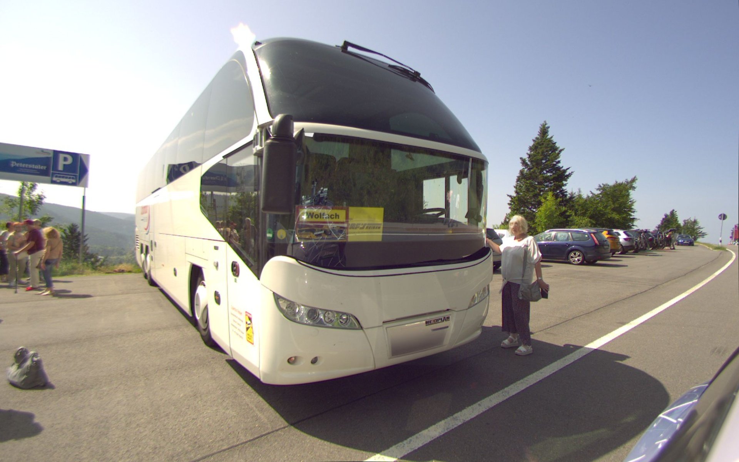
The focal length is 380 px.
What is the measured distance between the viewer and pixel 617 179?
5769cm

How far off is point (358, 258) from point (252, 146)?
1784 mm

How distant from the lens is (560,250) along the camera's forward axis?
1708 centimetres

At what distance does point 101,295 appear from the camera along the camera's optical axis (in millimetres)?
8503

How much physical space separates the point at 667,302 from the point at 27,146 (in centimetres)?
1951

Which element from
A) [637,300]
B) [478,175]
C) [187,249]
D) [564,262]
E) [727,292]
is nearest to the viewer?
[478,175]

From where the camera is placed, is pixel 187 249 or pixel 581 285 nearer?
pixel 187 249

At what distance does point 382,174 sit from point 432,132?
1.70m

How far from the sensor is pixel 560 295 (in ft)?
28.4

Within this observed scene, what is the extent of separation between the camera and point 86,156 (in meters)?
14.5

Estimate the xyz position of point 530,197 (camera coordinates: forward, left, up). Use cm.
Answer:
(3527, -1530, 261)

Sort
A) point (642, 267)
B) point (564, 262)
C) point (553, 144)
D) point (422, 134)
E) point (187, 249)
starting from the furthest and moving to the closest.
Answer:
point (553, 144) → point (564, 262) → point (642, 267) → point (187, 249) → point (422, 134)

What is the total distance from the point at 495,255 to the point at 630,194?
210 ft

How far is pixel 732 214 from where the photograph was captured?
35201 millimetres

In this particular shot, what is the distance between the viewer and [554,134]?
35517 millimetres

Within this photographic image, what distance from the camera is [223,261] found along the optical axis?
3.95 metres

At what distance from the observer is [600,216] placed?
59.1 m

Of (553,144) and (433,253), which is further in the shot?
(553,144)

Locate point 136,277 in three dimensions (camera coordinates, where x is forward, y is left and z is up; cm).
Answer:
(1147, 685, -148)

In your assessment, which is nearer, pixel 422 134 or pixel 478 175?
pixel 422 134

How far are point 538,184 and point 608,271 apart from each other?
23.4 meters

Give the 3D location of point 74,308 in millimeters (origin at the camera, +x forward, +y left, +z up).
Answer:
(7122, 5409, -1460)

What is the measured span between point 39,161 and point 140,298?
382 inches
